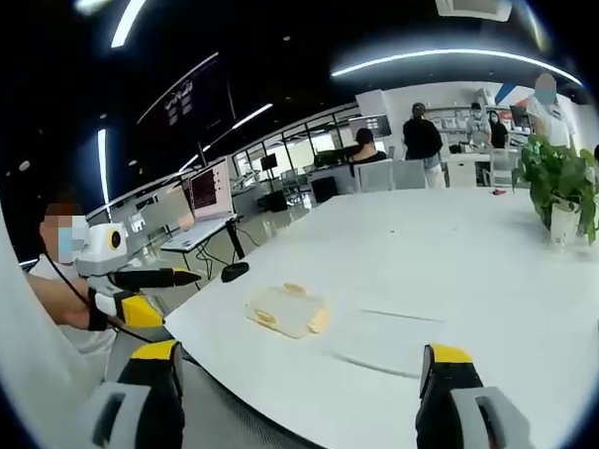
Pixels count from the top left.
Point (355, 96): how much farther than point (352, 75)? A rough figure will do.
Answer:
0.9 metres
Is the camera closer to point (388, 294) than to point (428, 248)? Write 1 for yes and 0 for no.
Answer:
1
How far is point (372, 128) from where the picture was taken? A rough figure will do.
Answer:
2.8 metres
